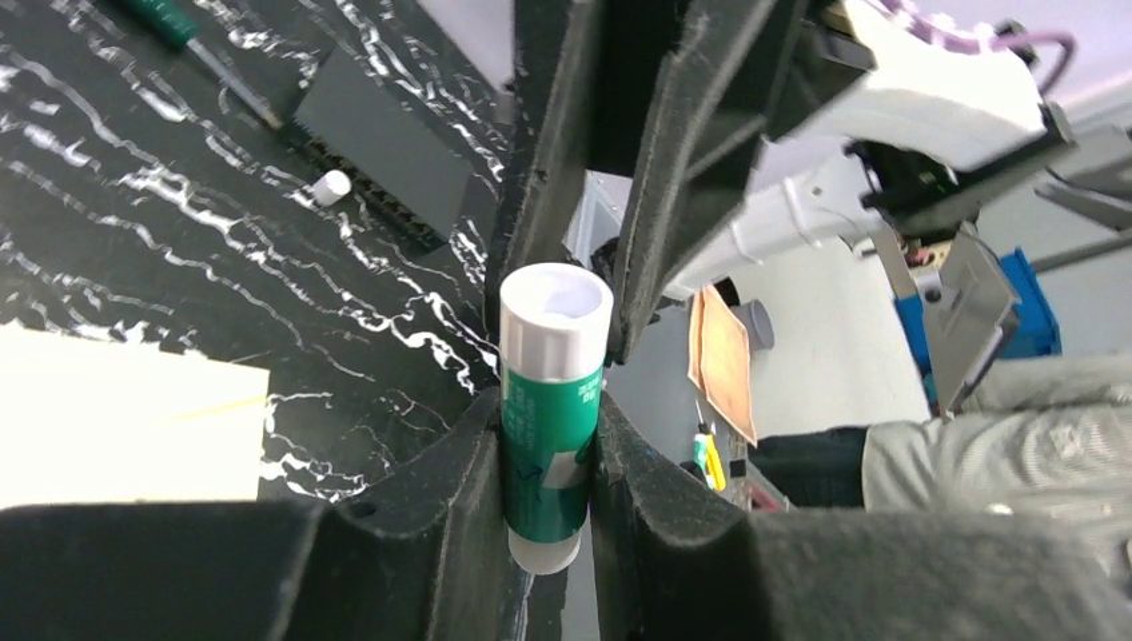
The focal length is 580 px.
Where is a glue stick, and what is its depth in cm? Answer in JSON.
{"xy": [555, 299], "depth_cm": 9.9}
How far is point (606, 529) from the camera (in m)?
0.10
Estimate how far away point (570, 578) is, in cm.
54.4
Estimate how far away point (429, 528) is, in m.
0.06
